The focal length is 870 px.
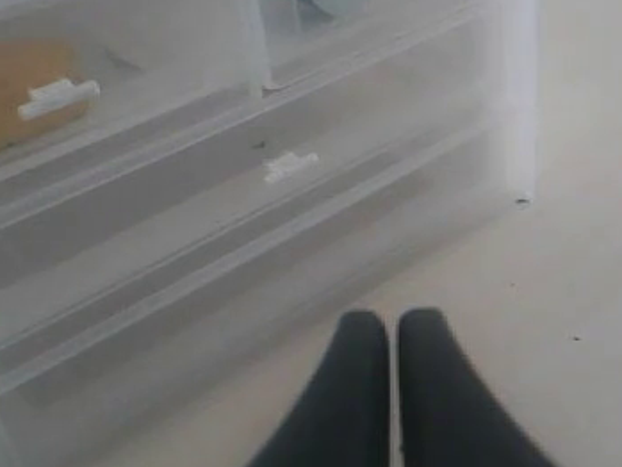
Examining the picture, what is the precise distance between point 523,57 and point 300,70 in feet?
0.467

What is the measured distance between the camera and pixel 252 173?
41.7cm

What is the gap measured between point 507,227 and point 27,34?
29.2 cm

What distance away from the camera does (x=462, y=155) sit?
19.14 inches

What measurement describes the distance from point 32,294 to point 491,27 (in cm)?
25.8

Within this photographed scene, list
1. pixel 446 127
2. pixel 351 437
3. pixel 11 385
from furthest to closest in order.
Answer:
1. pixel 446 127
2. pixel 11 385
3. pixel 351 437

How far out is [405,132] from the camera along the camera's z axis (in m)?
0.455

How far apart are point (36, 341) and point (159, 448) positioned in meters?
0.078

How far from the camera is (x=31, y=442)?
39.9 cm

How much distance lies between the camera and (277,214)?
434 mm

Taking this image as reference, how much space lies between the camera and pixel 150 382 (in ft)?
1.415

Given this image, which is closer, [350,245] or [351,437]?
[351,437]

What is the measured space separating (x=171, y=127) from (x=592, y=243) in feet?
0.815

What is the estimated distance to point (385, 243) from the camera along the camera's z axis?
485 millimetres

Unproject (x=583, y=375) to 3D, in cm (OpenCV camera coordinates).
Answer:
(12.9, 6.7, 41.6)

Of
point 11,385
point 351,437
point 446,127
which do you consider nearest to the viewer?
point 351,437

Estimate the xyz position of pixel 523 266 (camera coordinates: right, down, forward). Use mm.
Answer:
(117, 19, 482)

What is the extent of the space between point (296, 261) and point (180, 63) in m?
0.129

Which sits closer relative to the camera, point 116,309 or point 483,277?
point 116,309

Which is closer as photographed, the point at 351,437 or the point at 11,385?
the point at 351,437

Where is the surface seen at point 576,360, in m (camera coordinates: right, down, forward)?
(0.128, 0.061, 0.424)

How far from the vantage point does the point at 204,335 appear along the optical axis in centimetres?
44.0

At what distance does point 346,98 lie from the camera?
426 millimetres
